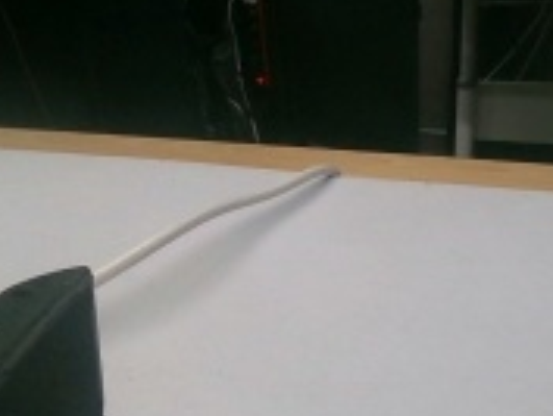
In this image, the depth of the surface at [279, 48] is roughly 88.1 inches.
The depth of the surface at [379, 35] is 80.4 inches.
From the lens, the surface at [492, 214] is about 15.2 inches away.
